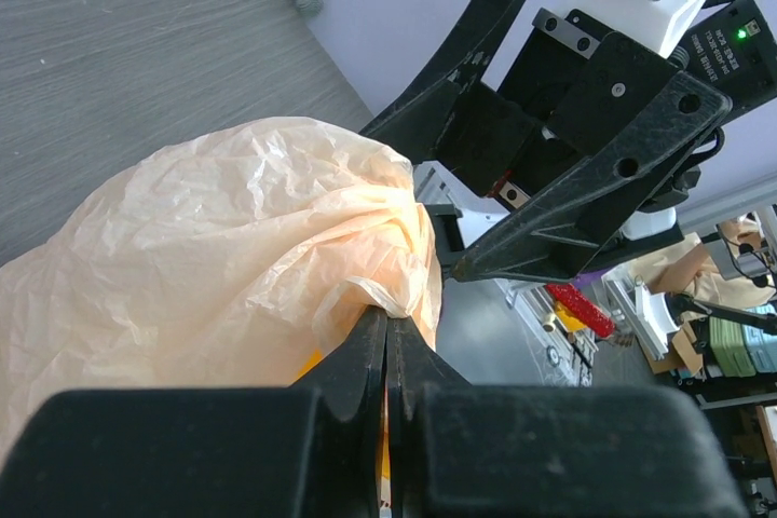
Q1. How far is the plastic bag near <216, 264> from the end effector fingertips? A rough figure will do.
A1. 53 mm

